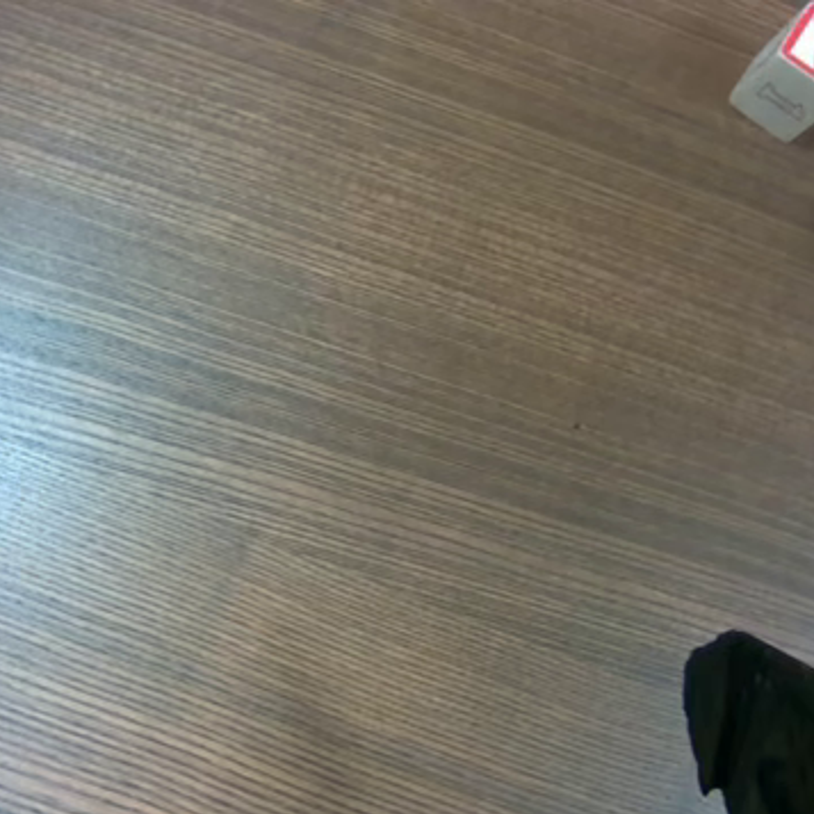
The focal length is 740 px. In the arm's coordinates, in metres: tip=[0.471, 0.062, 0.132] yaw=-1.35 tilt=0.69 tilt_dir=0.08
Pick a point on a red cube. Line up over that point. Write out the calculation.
Red cube: at (806, 67)
Spot straight below the gripper: (295, 618)
Error right in the picture ≈ 0.178 m
Error up in the picture ≈ 0.195 m
Picture right, in the arm's axes = (cos(yaw), sin(yaw)) = (cos(-1.35), sin(-1.35)) = (0.219, -0.976)
Picture up, in the arm's axes = (-sin(yaw), cos(yaw)) = (0.976, 0.219)
Move = error right × picture right + error up × picture up = 0.178 × (0.219, -0.976) + 0.195 × (0.976, 0.219) = (0.229, -0.131) m
New position = tip + move = (0.471, 0.062) + (0.229, -0.131) = (0.700, -0.069) m
Length of the move = √(0.229² + (-0.131)²) = 0.264 m
Lined up before moving (within 0.02 m)? 0.264 ≥ 0.02, so no
